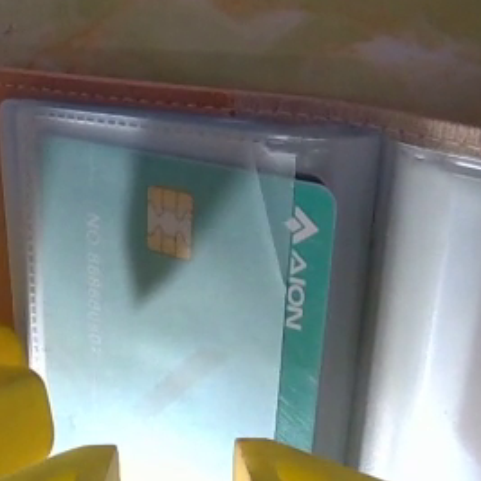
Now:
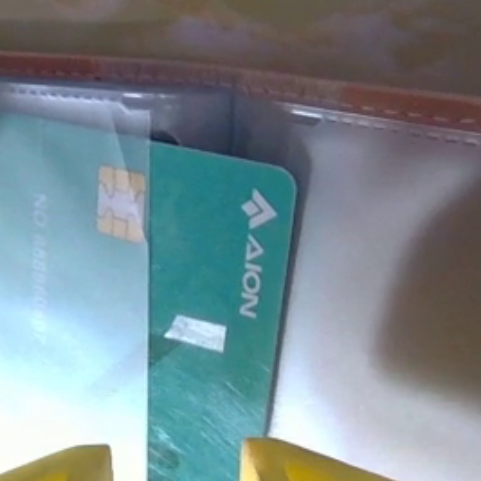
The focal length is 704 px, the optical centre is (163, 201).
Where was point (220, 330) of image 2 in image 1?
moved
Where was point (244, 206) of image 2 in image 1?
moved
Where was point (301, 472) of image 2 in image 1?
on the gripper
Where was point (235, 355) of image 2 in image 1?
moved
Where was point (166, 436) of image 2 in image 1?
out of view
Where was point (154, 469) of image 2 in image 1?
out of view
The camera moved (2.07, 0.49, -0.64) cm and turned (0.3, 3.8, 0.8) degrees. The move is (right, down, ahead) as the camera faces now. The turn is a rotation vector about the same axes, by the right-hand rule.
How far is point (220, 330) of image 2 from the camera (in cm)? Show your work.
In image 1: it moved, so can't triangulate
Depth ≈ 10.4 cm
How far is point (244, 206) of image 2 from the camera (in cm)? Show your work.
In image 1: it moved, so can't triangulate
Depth ≈ 9.7 cm
